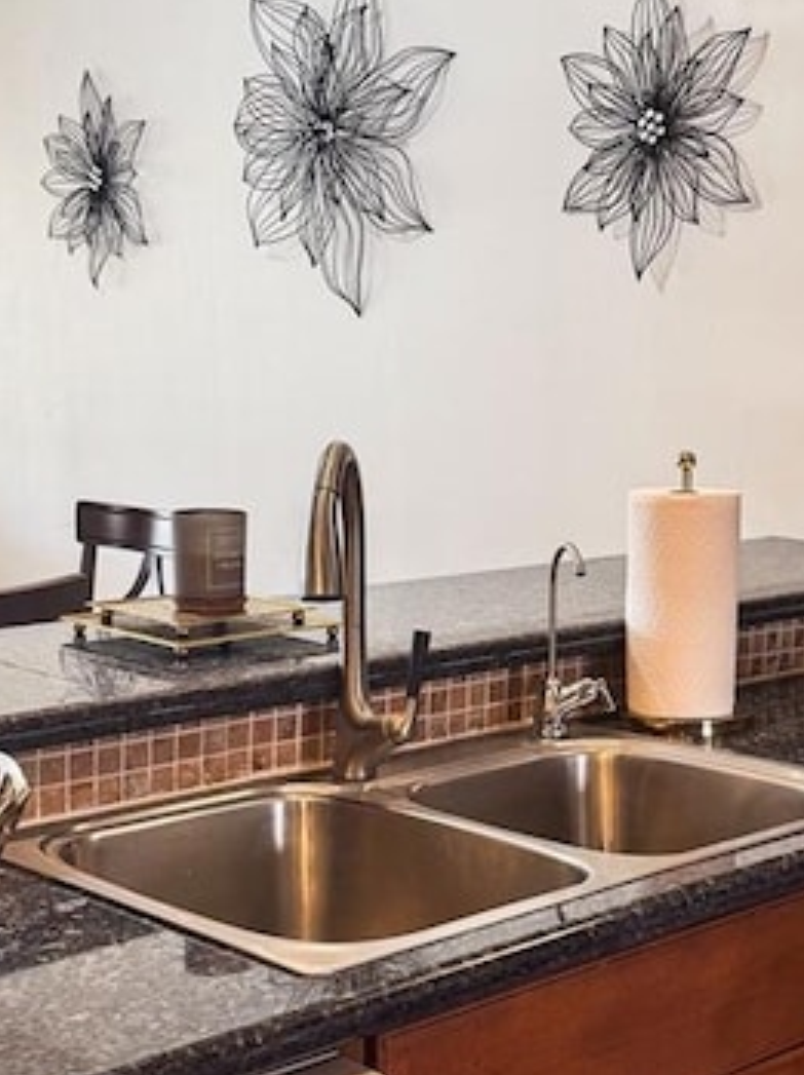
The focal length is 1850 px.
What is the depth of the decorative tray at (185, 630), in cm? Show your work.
Opposite edges: (72, 626), (338, 630)
Actual size ~ 31.8 cm
Size in the image = sqrt((338 - 72)**2 + (630 - 626)**2) = 266 px
Depth = focal length * actual size / size in the image = 1850 * 31.8 / 266 = 221.2 cm
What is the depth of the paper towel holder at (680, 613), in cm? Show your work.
Opposite edges: (684, 451), (678, 731)
Actual size ~ 35.0 cm
Size in the image = sqrt((684 - 678)**2 + (731 - 451)**2) = 280 px
Depth = focal length * actual size / size in the image = 1850 * 35.0 / 280 = 231.2 cm
